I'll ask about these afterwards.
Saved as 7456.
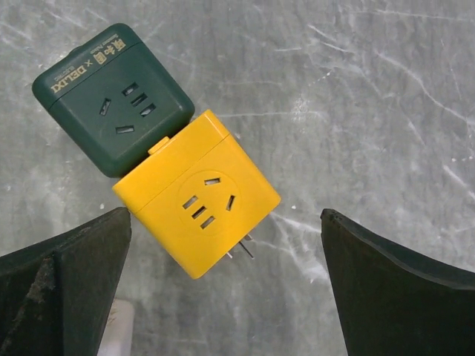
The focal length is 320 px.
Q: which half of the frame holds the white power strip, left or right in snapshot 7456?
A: left
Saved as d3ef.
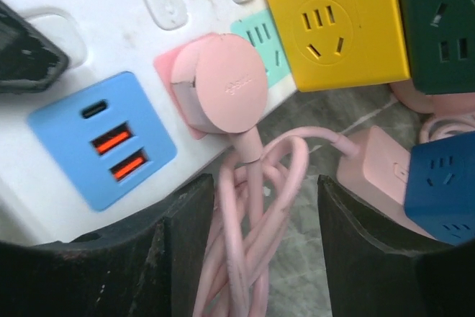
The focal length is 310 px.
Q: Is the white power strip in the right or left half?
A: left
